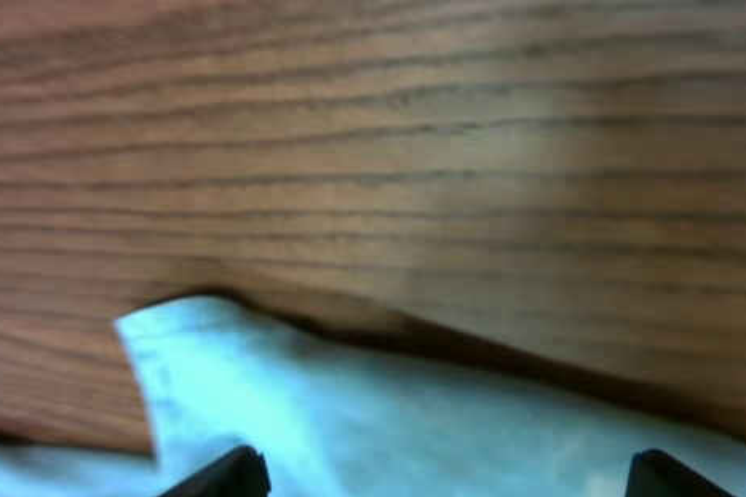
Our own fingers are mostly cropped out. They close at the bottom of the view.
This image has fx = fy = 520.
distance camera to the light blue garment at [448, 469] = 6 in
